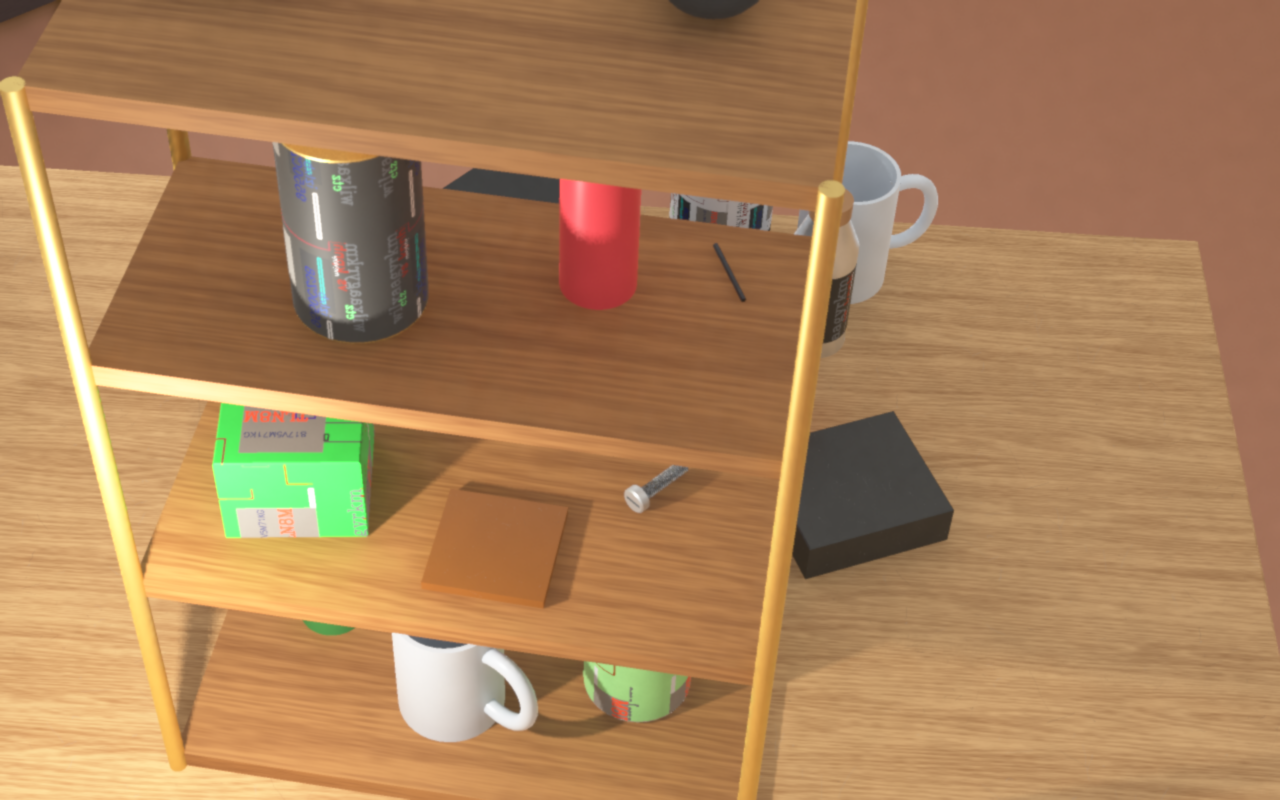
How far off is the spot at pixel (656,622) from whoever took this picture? About 1.064 m.
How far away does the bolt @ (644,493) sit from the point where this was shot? About 1.106 m.
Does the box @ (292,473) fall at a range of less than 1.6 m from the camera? Yes.
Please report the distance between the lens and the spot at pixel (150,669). About 1.122 m.
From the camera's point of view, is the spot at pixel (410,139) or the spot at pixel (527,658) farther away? The spot at pixel (527,658).
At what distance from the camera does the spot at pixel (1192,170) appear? About 2.614 m.
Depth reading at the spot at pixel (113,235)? About 1.515 m.
